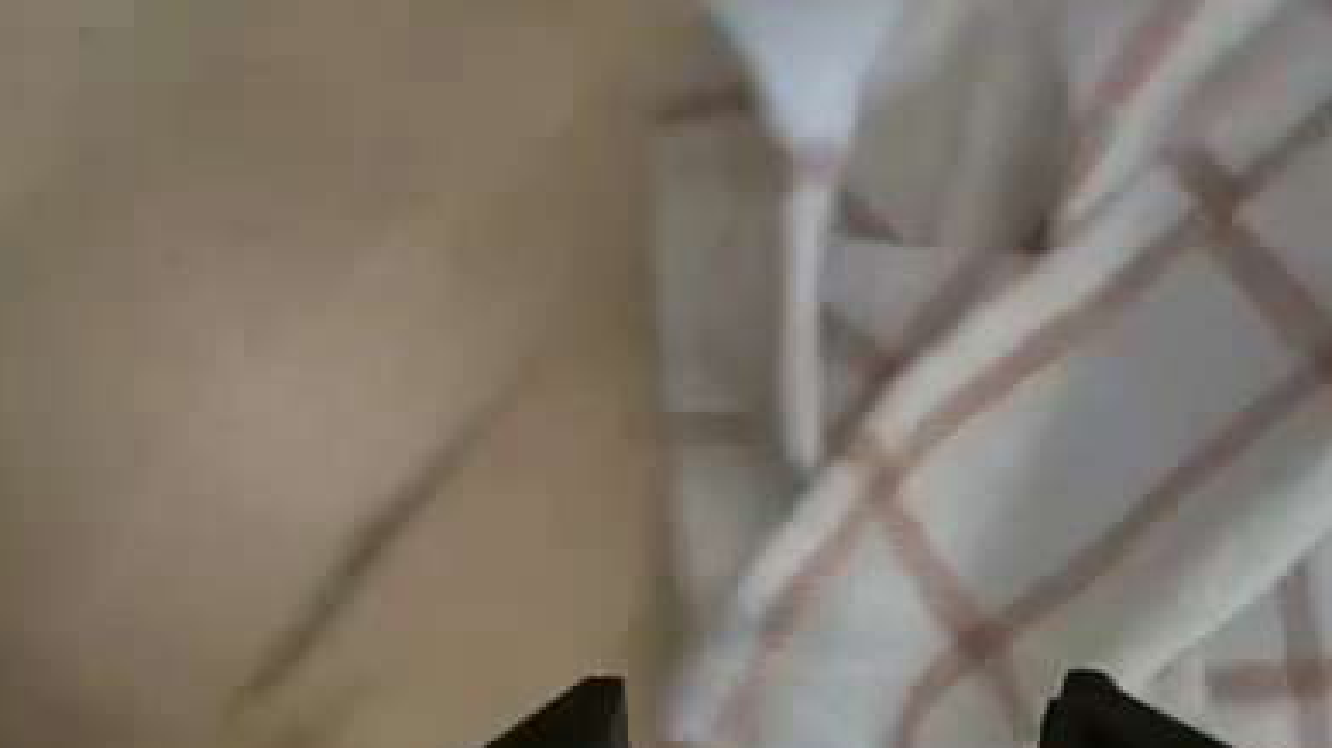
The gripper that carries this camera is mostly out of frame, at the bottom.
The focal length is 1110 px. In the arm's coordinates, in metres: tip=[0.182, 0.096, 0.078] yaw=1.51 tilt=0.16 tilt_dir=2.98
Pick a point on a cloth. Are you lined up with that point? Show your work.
Cloth: pixel (1261, 245)
Going straight down, the gripper lands at: (794, 550)
Offset right in the picture: about 0.078 m
Offset up in the picture: about 0.052 m
Picture right, in the arm's axes = (cos(yaw), sin(yaw)) = (cos(1.51), sin(1.51)) = (0.061, 0.998)
Picture up, in the arm's axes = (-sin(yaw), cos(yaw)) = (-0.998, 0.061)
Move = offset right * picture right + offset up * picture up = 0.078 * (0.061, 0.998) + 0.052 * (-0.998, 0.061) = (-0.047, 0.081) m
Goal = tip + move = (0.182, 0.096) + (-0.047, 0.081) = (0.135, 0.177) m
Distance to move = sqrt((-0.047)^2 + 0.081^2) = 0.094 m
Lined up (within 0.02 m)? 0.094 >= 0.02, so no
